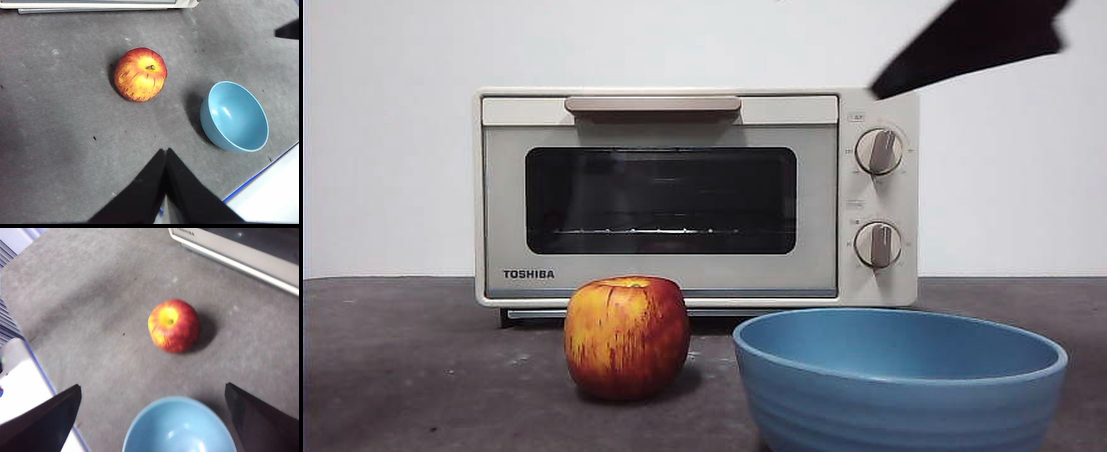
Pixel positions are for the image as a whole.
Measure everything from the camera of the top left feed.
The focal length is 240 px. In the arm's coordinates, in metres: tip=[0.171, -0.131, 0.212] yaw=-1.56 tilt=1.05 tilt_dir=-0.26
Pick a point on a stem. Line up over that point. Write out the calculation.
Stem: pixel (149, 67)
Where the gripper would land: (90, 220)
Offset right in the image ≈ 0.033 m
Offset up in the image ≈ 0.183 m
Image right, in the arm's axes = (cos(yaw), sin(yaw)) = (cos(-1.56), sin(-1.56)) = (0.011, -1.000)
Image up, in the arm's axes = (-sin(yaw), cos(yaw)) = (1.000, 0.011)
Move = offset right × image right + offset up × image up = 0.033 × (0.011, -1.000) + 0.183 × (1.000, 0.011) = (0.183, -0.031) m
New position = tip + move = (0.171, -0.131) + (0.183, -0.031) = (0.354, -0.162) m
Length of the move = √(0.183² + (-0.031)²) = 0.186 m
Already lined up (within 0.02 m)? 0.186 ≥ 0.02, so no
